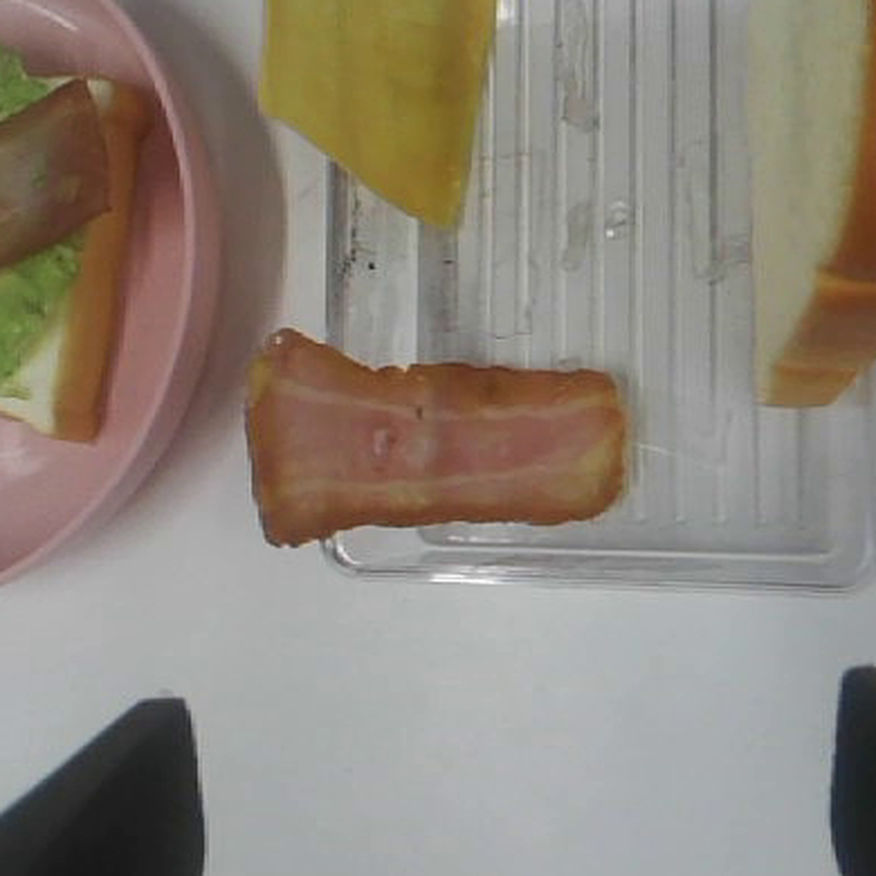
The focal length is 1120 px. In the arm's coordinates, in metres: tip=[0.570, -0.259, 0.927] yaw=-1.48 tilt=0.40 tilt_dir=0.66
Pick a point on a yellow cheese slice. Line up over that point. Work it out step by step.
Yellow cheese slice: at (373, 57)
Spot straight below the gripper: (636, 564)
Offset right in the picture ≈ -0.063 m
Offset up in the picture ≈ 0.129 m
Picture right, in the arm's axes = (cos(yaw), sin(yaw)) = (cos(-1.48), sin(-1.48)) = (0.091, -0.996)
Picture up, in the arm's axes = (-sin(yaw), cos(yaw)) = (0.996, 0.091)
Move = offset right * picture right + offset up * picture up = -0.063 * (0.091, -0.996) + 0.129 * (0.996, 0.091) = (0.123, 0.074) m
New position = tip + move = (0.570, -0.259) + (0.123, 0.074) = (0.693, -0.185) m
Length of the move = sqrt(0.123^2 + 0.074^2) = 0.144 m
Lined up already (within 0.02 m)? 0.144 >= 0.02, so no
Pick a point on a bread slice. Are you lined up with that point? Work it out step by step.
Bread slice: at (872, 75)
Spot straight below the gripper: (636, 564)
Offset right in the picture ≈ 0.046 m
Offset up in the picture ≈ 0.092 m
Picture right, in the arm's axes = (cos(yaw), sin(yaw)) = (cos(-1.48), sin(-1.48)) = (0.091, -0.996)
Picture up, in the arm's axes = (-sin(yaw), cos(yaw)) = (0.996, 0.091)
Move = offset right * picture right + offset up * picture up = 0.046 * (0.091, -0.996) + 0.092 * (0.996, 0.091) = (0.096, -0.037) m
New position = tip + move = (0.570, -0.259) + (0.096, -0.037) = (0.666, -0.296) m
Length of the move = sqrt(0.096^2 + (-0.037)^2) = 0.103 m
Lined up (within 0.02 m)? 0.103 >= 0.02, so no
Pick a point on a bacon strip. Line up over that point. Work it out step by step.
Bacon strip: at (443, 443)
Spot straight below the gripper: (636, 564)
Offset right in the picture ≈ -0.051 m
Offset up in the picture ≈ 0.034 m
Picture right, in the arm's axes = (cos(yaw), sin(yaw)) = (cos(-1.48), sin(-1.48)) = (0.091, -0.996)
Picture up, in the arm's axes = (-sin(yaw), cos(yaw)) = (0.996, 0.091)
Move = offset right * picture right + offset up * picture up = -0.051 * (0.091, -0.996) + 0.034 * (0.996, 0.091) = (0.029, 0.054) m
New position = tip + move = (0.570, -0.259) + (0.029, 0.054) = (0.599, -0.205) m
Length of the move = sqrt(0.029^2 + 0.054^2) = 0.061 m
Lined up already (within 0.02 m)? 0.061 >= 0.02, so no
